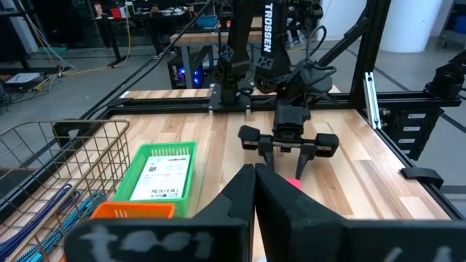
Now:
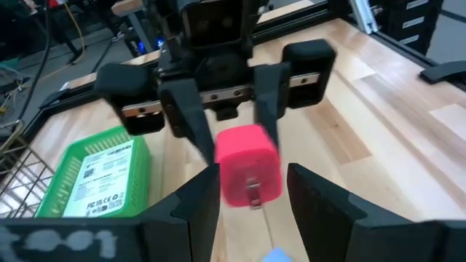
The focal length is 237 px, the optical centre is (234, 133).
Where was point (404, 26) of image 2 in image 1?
[404, 129]
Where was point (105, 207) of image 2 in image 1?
[165, 195]
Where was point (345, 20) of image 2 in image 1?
[359, 113]
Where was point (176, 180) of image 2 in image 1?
[211, 193]
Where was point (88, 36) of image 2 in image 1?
[133, 48]
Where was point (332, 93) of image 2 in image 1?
[336, 165]
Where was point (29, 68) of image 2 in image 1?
[73, 59]
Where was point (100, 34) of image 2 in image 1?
[144, 49]
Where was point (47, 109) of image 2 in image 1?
[114, 110]
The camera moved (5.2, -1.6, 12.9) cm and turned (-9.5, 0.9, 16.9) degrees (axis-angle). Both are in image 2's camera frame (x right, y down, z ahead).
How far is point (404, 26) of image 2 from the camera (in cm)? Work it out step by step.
Same point in image 1: (404, 129)
Lens distortion: small
With the camera's turn undone = (404, 129) rotated by (9.5, -0.9, -16.9) degrees = (390, 40)
Shift in x = 390 - 404 = -14 px
Pixels from centre = 390 - 234 = 156 px
Depth = (focal length · move right - pixels from centre · move ahead) / shift = (237 · 5.2 - 156 · 12.9) / (-14) = (1232.4 - 2012.4) / (-14) = -780 / (-14) = 55.7 cm
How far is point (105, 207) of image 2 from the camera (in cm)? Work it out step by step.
Same point in image 1: (165, 195)
Lens distortion: small
With the camera's turn undone = (165, 195) rotated by (9.5, -0.9, -16.9) degrees = (178, 172)
Shift in x = 178 - 105 = 73 px
Pixels from centre = 178 - 234 = -56 px
Depth = (focal length · move right - pixels from centre · move ahead) / shift = (237 · 5.2 - (-56) · 12.9) / 73 = (1232.4 - (-722.4)) / 73 = 1954.8 / 73 = 26.8 cm
